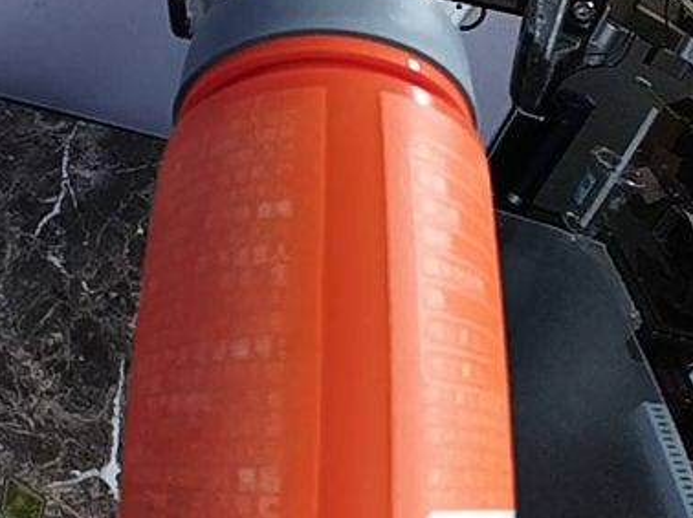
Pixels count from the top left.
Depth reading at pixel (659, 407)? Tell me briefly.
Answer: 27.0 in, roughly.
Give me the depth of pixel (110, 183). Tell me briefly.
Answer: The camera is 24.0 in from pixel (110, 183).
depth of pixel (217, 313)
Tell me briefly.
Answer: I'd say 2.6 in.
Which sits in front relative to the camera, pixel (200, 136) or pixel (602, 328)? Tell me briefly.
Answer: Pixel (200, 136), it seems.
